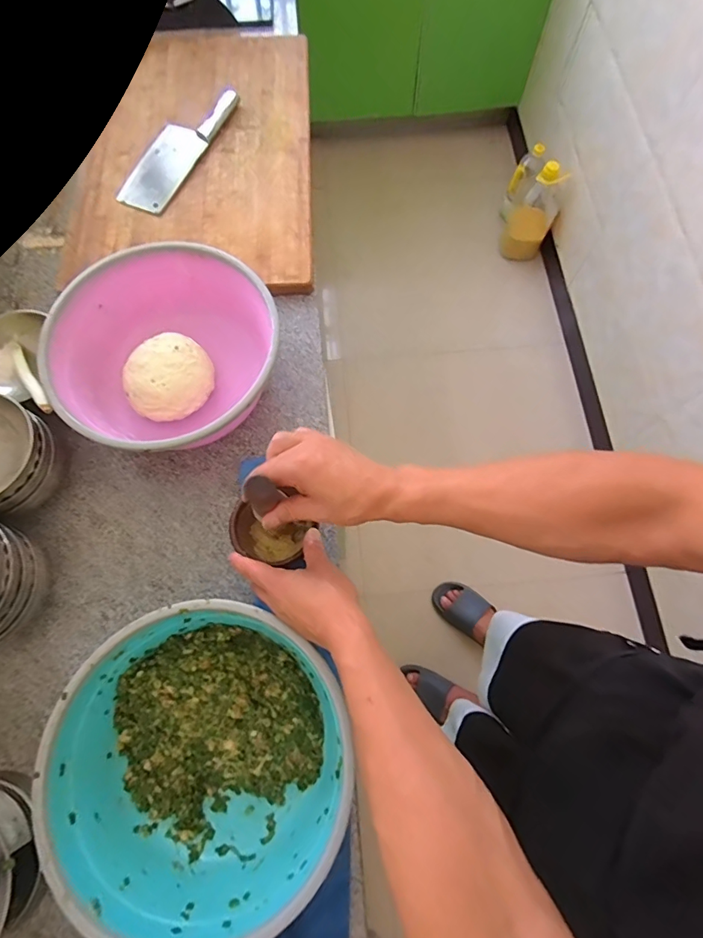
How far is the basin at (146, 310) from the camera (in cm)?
61.3
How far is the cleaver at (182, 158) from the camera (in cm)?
78.4
